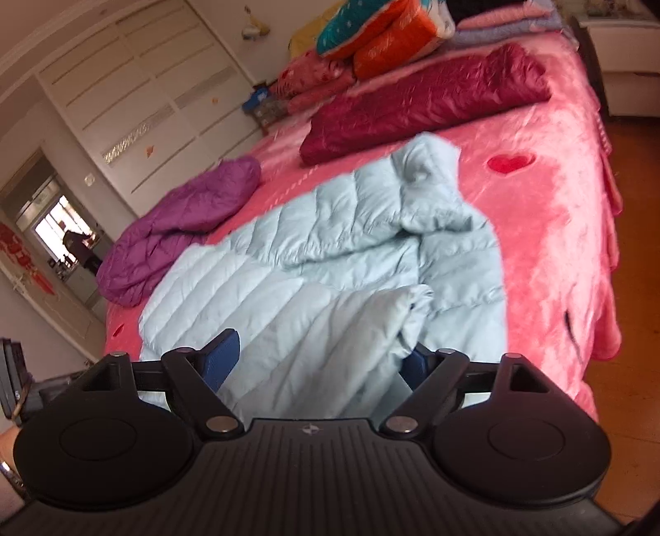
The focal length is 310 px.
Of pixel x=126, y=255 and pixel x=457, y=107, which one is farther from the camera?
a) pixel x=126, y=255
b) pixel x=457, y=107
a)
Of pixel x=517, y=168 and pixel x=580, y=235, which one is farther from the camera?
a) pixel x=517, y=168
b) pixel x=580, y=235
a)
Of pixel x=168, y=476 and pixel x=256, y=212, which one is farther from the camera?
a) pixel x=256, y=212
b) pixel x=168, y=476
a)
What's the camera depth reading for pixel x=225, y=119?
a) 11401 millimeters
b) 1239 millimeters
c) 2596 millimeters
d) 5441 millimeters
c)
